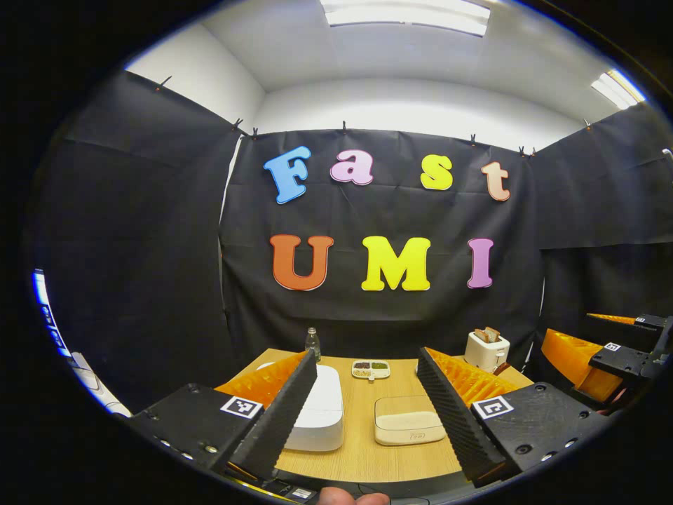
Comparing the point at (240, 184) and the point at (289, 365), the more distant object is the point at (240, 184).
The camera is separated from the point at (529, 367) by 77 cm.
The distance from the camera to the point at (443, 330) is 97 cm.
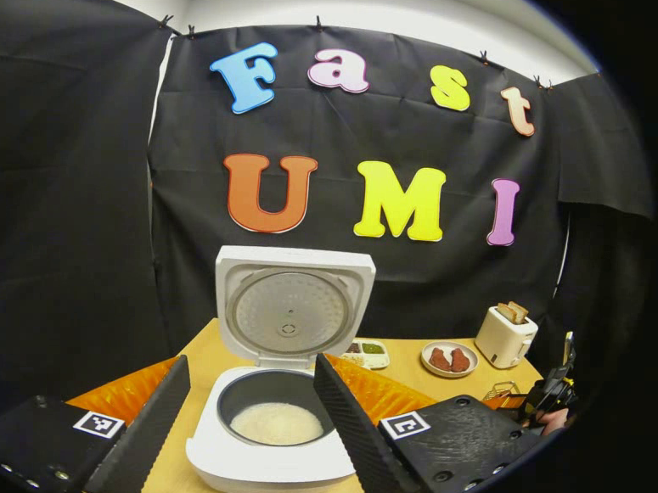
Comparing the point at (209, 204) and the point at (206, 427), the more distant object is the point at (209, 204).
The camera is separated from the point at (472, 358) by 68 cm.
The distance from the camera to the point at (338, 346) is 43 cm.
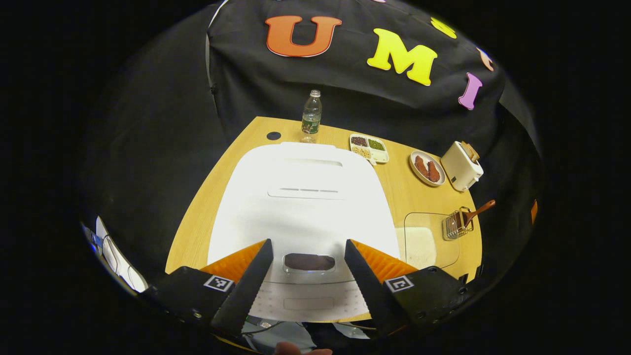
Comparing the counter at (197, 216) and the bottle at (311, 116), the more distant object is the bottle.
The camera is separated from the small square black-and-white marker at (219, 283) by 6 cm.
The distance from the camera to the point at (229, 272) is 8 cm.
